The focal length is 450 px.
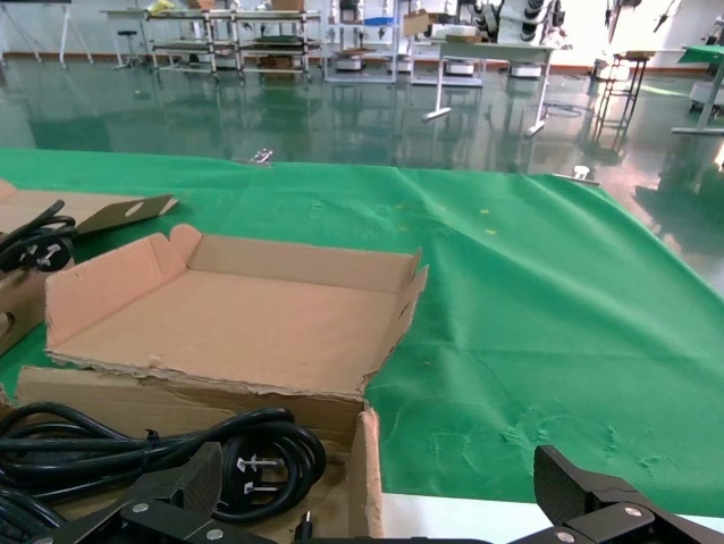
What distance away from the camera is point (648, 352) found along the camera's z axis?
1.171ft

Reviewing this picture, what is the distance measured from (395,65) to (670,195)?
9.277 feet

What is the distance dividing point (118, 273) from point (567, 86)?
461.6 centimetres

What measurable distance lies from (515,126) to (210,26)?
3366 mm

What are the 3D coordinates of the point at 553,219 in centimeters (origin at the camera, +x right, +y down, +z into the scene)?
(24.2, -6.6, 55.9)

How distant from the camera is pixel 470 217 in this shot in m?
0.567

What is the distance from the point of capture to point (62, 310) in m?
0.322

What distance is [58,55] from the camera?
5.068 meters

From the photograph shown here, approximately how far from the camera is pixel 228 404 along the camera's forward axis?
0.279 metres

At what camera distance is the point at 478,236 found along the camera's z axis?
0.523 metres

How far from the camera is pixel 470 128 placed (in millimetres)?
3138

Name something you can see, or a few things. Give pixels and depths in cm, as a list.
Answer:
- plug (254,465): 24.3 cm

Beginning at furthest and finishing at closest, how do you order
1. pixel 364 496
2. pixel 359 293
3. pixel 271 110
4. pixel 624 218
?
pixel 271 110 > pixel 624 218 > pixel 359 293 > pixel 364 496

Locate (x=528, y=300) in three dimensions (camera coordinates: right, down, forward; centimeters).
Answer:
(15.7, 2.7, 41.9)

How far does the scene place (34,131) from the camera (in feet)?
10.570

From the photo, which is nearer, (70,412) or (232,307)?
(70,412)

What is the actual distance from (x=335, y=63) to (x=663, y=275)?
15.673 ft

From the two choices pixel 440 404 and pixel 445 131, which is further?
pixel 445 131
